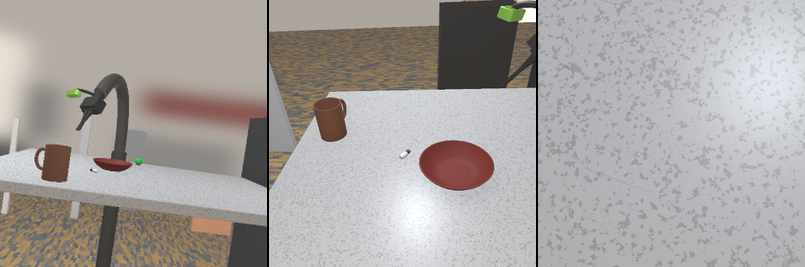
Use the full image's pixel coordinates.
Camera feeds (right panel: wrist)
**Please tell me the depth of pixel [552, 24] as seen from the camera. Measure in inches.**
Roughly 11.9 inches.

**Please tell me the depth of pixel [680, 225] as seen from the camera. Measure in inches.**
Roughly 10.3 inches.

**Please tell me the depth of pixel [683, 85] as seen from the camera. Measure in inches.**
Roughly 11.1 inches.

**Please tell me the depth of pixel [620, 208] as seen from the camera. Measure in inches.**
Roughly 10.6 inches.

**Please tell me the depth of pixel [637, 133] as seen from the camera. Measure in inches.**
Roughly 11.0 inches.

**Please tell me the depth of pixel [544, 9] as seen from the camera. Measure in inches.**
Roughly 12.0 inches.

